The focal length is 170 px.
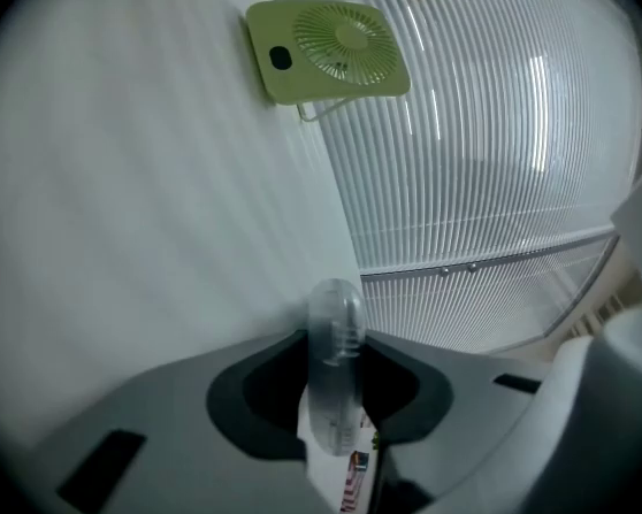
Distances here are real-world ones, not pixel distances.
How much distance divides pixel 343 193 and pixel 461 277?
0.52m

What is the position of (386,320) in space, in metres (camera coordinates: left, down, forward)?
(-0.302, 0.299, 0.759)

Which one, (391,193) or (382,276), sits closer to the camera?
(391,193)

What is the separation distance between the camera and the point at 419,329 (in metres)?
0.77

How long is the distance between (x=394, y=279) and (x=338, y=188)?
14.68 inches

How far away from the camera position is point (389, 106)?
27.4 cm

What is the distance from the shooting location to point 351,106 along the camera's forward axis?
29.1cm

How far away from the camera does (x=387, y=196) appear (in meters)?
0.41

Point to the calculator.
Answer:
(335, 352)

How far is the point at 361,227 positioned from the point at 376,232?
4.7cm

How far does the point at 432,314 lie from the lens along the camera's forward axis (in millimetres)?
676

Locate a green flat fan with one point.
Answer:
[330, 45]

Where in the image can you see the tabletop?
(129, 242)

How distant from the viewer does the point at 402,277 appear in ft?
1.85

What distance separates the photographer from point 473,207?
1.187ft

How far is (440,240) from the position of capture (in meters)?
0.45

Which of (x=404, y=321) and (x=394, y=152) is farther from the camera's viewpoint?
(x=404, y=321)

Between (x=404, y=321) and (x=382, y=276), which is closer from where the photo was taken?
(x=382, y=276)

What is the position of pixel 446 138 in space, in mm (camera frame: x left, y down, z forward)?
(-280, -262, 282)

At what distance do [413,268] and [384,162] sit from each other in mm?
355
